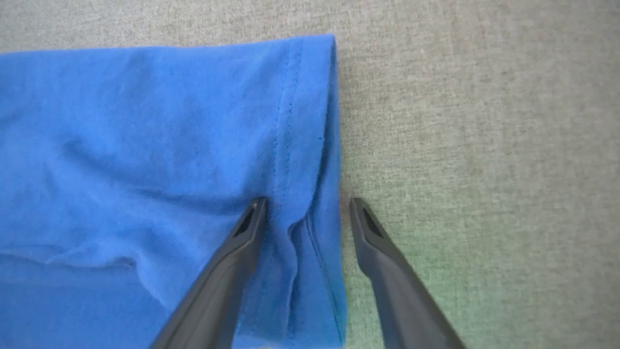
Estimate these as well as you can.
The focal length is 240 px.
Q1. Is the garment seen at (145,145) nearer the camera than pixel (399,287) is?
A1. No.

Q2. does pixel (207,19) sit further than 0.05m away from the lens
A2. Yes.

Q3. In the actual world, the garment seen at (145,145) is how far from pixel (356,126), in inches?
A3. 3.5in.

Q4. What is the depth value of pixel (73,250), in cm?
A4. 10.1cm.

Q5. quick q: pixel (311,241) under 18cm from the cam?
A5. Yes.

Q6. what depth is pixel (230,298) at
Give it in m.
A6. 0.069m.

